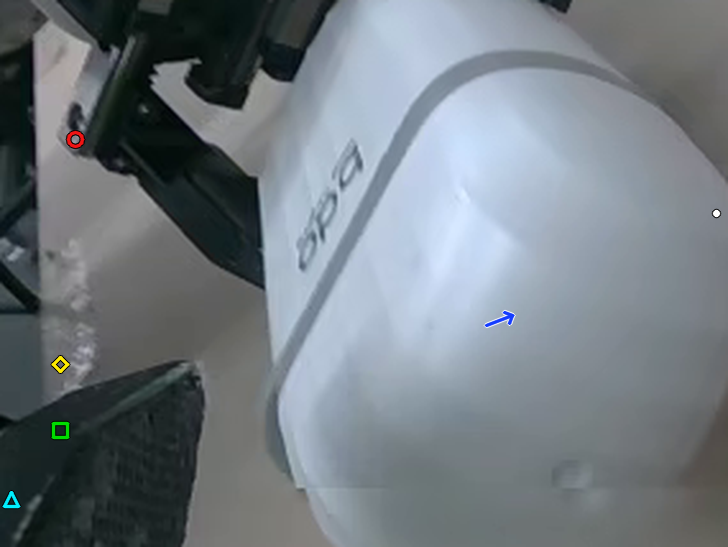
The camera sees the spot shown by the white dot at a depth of 12.0 cm.
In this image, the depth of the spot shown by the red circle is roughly 21.6 cm.
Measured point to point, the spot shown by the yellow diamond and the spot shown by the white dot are 28.6 cm apart.
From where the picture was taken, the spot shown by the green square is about 7.7 cm away.
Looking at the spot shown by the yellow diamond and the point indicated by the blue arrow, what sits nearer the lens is the point indicated by the blue arrow.
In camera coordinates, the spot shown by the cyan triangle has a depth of 6.9 cm.
